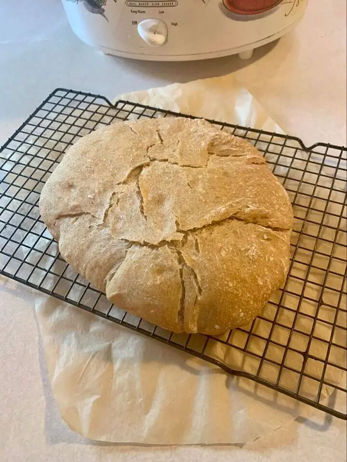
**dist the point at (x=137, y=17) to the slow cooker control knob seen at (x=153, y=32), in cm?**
2.4 cm

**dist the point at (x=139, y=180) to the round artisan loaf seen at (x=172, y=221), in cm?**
5.7 cm

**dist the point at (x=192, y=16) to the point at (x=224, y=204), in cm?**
25.8 cm

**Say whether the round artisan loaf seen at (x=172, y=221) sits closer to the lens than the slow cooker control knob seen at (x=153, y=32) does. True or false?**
true

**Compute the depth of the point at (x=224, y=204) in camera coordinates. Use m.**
0.462 m

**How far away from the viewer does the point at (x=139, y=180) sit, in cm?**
48.4 cm

